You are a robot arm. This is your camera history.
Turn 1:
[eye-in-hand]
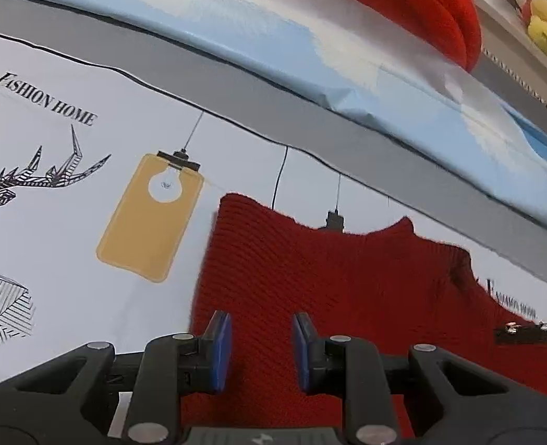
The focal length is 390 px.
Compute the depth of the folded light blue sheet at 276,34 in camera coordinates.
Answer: ~0.487 m
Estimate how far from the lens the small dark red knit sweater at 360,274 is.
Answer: ~0.340 m
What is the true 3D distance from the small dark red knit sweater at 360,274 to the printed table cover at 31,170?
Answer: ~0.303 m
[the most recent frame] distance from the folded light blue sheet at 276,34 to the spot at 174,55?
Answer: ~0.154 m
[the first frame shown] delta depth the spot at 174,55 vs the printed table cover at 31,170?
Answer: ~0.137 m
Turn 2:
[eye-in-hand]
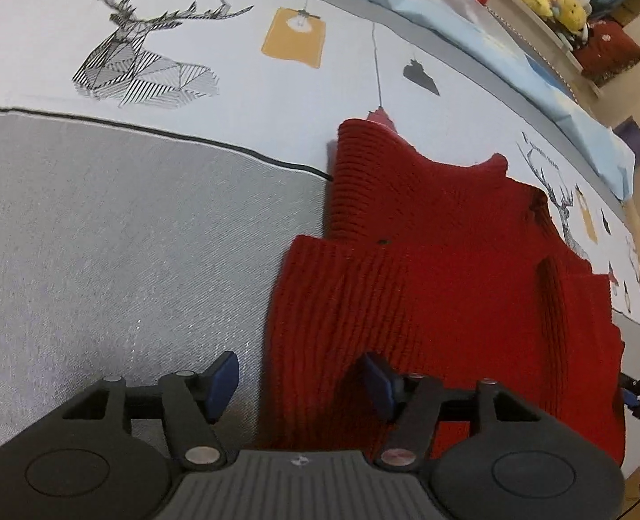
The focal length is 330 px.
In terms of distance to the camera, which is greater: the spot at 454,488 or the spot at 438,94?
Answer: the spot at 438,94
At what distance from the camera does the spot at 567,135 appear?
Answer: ~0.616 m
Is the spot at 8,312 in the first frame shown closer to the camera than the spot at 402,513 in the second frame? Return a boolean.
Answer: false
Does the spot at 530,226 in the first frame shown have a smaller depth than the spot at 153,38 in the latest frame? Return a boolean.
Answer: false
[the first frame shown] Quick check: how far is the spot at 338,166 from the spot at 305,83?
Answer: ~0.121 m
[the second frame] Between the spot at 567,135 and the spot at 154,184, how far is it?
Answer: ~0.890 m
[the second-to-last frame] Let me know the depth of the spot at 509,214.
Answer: ~0.546 m
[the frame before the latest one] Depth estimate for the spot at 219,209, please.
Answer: ~0.315 m
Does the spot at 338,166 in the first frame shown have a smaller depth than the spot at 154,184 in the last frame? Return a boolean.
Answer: false
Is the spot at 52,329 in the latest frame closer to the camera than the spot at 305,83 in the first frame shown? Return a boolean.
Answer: true
